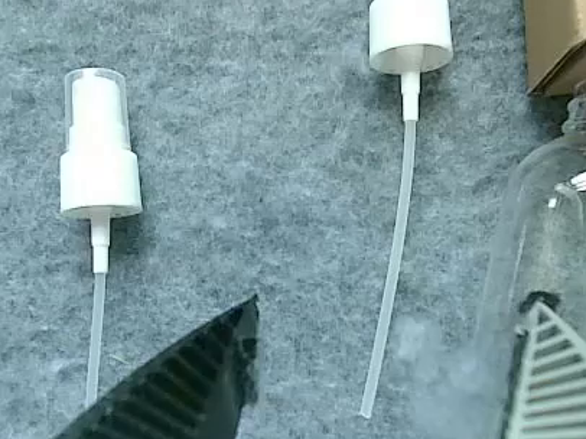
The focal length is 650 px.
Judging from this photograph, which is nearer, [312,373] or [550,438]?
[550,438]

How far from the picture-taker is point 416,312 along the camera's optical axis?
186 mm

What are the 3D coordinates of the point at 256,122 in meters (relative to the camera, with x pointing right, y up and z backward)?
(-0.011, 0.029, -0.195)

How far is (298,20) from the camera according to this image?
7.76 inches

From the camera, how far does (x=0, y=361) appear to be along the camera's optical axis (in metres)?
0.195

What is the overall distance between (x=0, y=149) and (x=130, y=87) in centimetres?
4.5

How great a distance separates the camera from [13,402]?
0.194m

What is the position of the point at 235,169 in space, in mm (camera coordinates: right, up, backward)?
(-17, 15, -194)

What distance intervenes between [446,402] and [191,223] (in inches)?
3.51

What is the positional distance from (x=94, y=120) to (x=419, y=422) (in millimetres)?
124

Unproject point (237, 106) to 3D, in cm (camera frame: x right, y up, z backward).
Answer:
(-1.7, 3.4, -19.6)

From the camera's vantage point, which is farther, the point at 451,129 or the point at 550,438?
the point at 451,129

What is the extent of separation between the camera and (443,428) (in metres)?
0.182

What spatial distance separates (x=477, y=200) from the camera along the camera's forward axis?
0.187m

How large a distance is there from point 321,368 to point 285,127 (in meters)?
0.071

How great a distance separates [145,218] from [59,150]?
35mm

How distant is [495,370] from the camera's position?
0.181m

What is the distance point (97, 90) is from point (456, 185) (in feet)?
0.349

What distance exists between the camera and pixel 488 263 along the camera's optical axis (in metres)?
0.185

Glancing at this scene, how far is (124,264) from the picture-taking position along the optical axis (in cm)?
19.4
